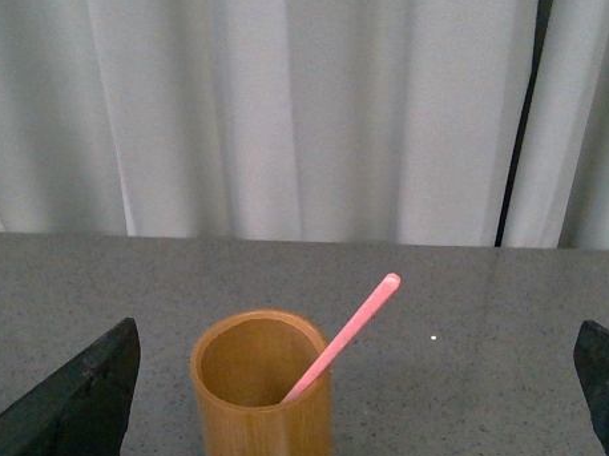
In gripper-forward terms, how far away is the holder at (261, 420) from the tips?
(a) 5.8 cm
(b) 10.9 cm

(b) 10.9 cm

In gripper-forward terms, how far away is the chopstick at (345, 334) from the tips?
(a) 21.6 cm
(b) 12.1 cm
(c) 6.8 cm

(b) 12.1 cm

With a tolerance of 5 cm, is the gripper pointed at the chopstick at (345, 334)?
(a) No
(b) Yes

(a) No

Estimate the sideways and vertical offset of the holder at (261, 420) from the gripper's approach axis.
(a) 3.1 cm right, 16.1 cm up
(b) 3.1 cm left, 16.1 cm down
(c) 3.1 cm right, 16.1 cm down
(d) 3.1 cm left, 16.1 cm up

(b) 3.1 cm left, 16.1 cm down

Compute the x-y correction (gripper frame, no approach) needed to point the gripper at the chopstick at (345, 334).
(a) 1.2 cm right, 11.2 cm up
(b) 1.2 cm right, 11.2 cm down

(b) 1.2 cm right, 11.2 cm down

